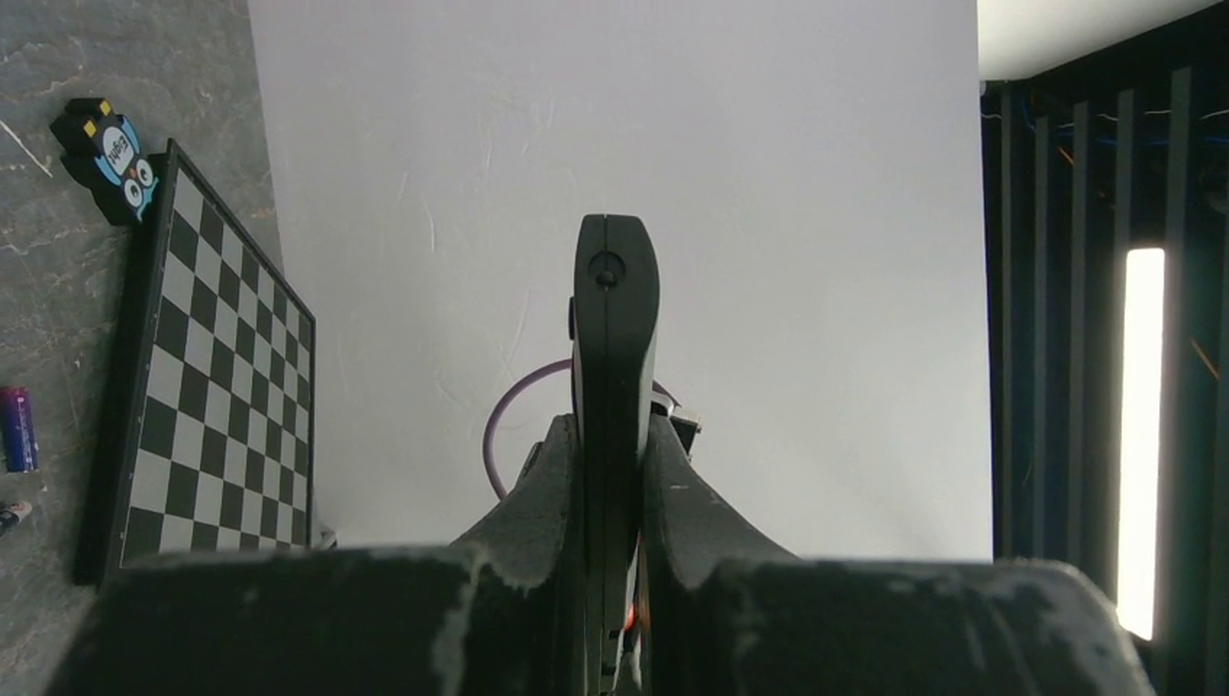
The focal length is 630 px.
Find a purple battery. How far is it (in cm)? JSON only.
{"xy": [15, 398], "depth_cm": 31.6}
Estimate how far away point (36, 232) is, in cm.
34.9
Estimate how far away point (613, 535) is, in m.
0.11
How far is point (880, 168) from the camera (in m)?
0.85
